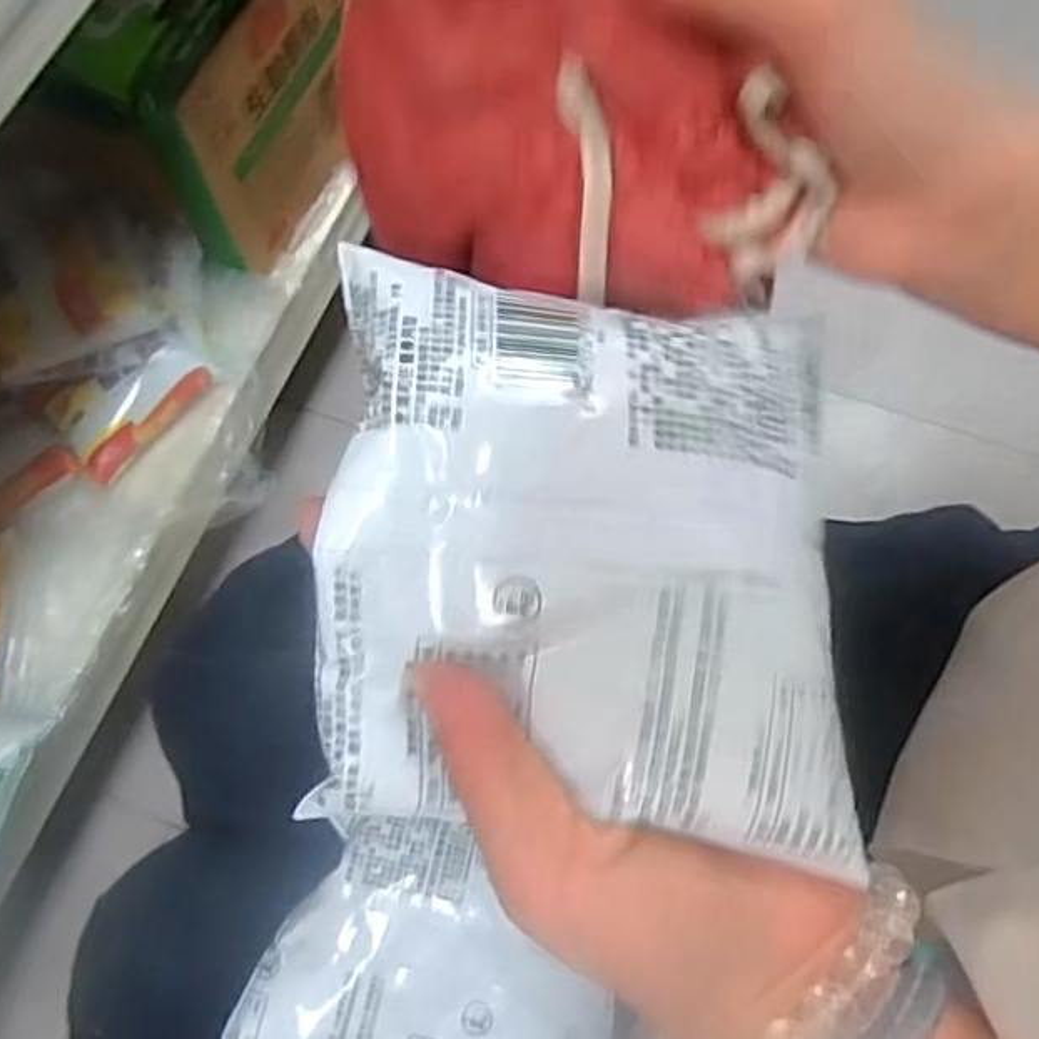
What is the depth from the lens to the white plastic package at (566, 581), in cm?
21.0
